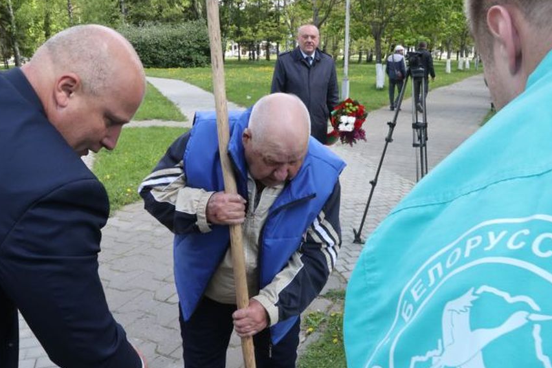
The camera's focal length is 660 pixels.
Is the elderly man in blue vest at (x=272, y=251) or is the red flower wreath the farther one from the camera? the red flower wreath
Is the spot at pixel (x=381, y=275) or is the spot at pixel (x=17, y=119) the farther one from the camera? the spot at pixel (x=17, y=119)
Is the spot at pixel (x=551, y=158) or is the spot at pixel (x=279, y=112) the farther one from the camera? the spot at pixel (x=279, y=112)
